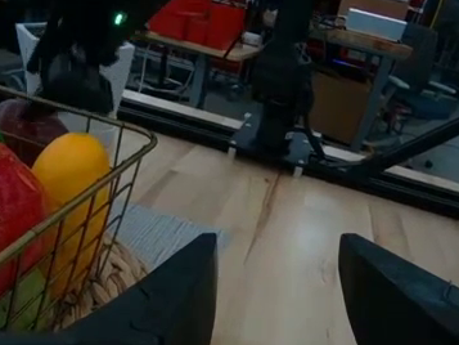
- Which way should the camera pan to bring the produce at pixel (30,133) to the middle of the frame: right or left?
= left
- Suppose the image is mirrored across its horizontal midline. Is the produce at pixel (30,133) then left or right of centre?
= left
